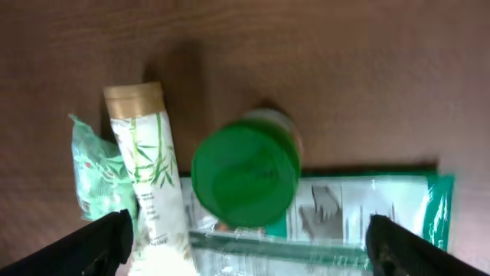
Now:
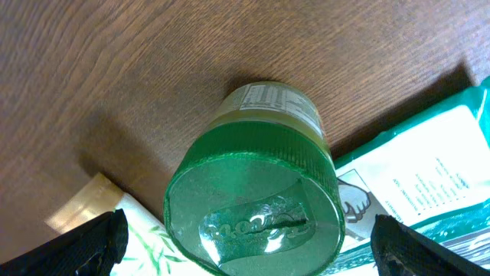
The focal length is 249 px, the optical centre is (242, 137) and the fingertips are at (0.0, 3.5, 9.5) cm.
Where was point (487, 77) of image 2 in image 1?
[446, 173]
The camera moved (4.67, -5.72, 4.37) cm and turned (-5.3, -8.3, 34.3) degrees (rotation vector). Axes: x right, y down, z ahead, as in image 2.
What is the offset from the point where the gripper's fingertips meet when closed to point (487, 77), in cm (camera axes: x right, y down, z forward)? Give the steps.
In image 1: (446, 173)
Lens distortion: small
Corrected for the turn = (446, 173) rotated by (5.3, 8.3, -34.3) degrees = (491, 3)
Shift in y = 3 − 77 = -74 px
Pixels from centre = 3 − 137 = -134 px
Depth = (focal length × move down − pixels from centre × move ahead) / shift = (249 × (-5.72) − (-134) × 4.37) / (-74) = (-1424.28 − (-585.58)) / (-74) = -838.7 / (-74) = 11.3 cm
Right of the camera = (x − centre x) × depth / focal length = (487 − 242) × 11.3 / 249 = 11.1 cm
Down from the camera = (y − centre y) × depth / focal length = (77 − 137) × 11.3 / 249 = -2.7 cm
From the fingertips = (right, down, depth) − fingertips = (11.1, -2.7, 11.3) − (0.0, 3.5, 9.5) = (11.1, -6.2, 1.8) cm
Between the fingers? no
